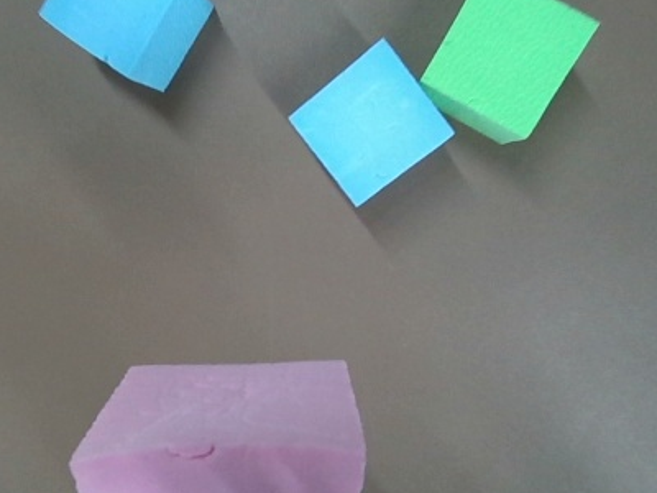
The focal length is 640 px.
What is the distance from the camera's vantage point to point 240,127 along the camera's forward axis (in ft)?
1.306

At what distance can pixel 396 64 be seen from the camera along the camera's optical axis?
1.084 ft

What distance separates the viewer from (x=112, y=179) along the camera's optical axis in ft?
1.337

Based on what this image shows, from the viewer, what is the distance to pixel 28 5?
39.9 cm

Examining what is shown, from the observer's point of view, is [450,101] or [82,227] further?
[82,227]

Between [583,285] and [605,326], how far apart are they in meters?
0.029

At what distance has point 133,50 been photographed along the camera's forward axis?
33.8 cm

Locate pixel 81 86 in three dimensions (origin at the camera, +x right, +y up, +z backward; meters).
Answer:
(-0.157, 0.102, -0.403)

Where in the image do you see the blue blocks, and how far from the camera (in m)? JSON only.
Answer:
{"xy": [124, 22], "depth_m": 0.337}

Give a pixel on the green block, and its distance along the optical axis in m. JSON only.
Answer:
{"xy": [508, 50], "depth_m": 0.323}

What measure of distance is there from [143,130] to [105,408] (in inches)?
11.39

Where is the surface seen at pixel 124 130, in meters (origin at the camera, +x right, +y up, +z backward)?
(-0.130, 0.073, -0.403)

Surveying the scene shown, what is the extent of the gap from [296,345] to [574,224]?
18.3cm

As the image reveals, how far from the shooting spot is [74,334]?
42.2 cm

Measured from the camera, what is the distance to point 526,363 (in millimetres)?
402

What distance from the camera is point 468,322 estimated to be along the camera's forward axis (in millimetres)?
402

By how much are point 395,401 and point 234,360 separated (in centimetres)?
10.9

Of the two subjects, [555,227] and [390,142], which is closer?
[390,142]
